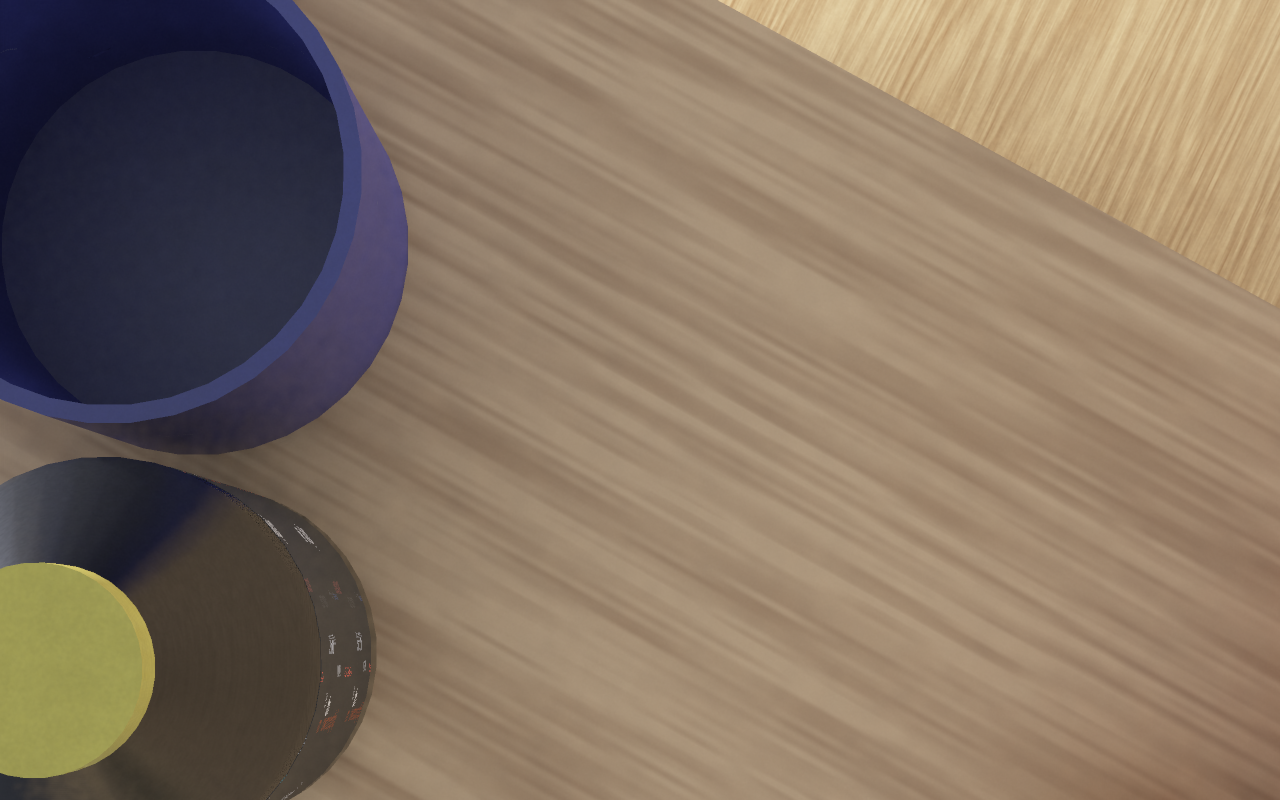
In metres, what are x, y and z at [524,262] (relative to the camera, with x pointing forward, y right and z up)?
(0.688, -0.023, 0.027)

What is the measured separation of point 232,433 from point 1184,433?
0.617ft

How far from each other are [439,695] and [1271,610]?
16.4cm

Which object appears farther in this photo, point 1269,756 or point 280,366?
point 1269,756

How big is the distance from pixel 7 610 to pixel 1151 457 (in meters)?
0.28

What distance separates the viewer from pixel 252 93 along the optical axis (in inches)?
27.01

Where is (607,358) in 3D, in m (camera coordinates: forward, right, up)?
(0.687, -0.006, 0.008)

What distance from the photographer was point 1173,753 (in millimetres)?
682

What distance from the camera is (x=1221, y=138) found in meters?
1.20

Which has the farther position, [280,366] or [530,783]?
[530,783]

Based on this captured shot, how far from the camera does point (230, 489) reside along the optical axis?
0.59m

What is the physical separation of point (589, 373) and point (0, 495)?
171 mm

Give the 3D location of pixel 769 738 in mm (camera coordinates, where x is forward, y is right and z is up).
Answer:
(682, 25, -66)

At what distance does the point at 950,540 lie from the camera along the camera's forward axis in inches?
26.95

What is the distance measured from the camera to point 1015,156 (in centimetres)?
119.9

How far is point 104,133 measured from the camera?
686 mm

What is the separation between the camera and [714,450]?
2.250 ft

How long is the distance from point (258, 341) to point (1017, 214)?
152mm

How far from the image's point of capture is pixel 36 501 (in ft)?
1.75

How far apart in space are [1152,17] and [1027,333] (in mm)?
538
